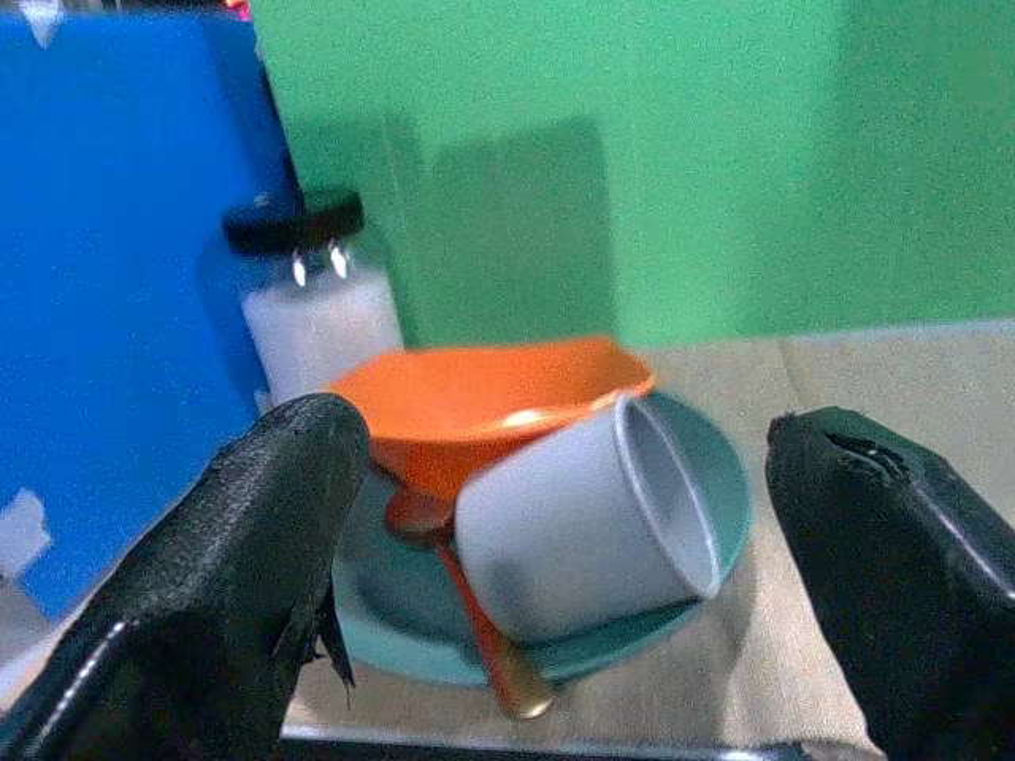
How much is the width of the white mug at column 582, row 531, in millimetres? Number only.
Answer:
70
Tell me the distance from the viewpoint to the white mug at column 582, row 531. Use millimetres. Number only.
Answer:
218
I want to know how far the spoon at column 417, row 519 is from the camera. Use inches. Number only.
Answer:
12.4
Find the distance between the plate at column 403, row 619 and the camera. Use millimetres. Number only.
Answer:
274
